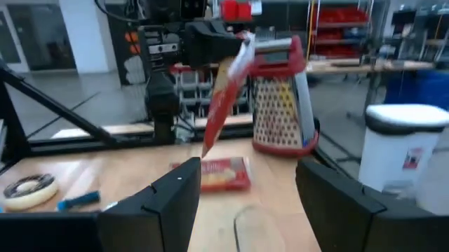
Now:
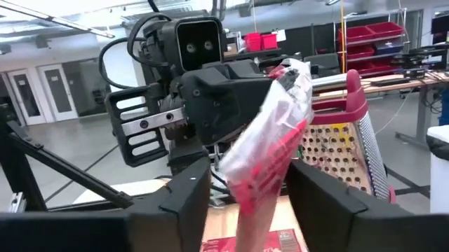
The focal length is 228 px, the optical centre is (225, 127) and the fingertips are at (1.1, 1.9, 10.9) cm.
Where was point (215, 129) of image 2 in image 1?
[200, 62]
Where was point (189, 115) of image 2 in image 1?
[184, 48]
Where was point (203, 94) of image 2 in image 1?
[196, 38]
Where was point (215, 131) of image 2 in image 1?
[200, 63]
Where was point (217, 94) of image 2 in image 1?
[203, 40]
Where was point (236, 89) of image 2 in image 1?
[213, 39]
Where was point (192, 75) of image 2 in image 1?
[191, 24]
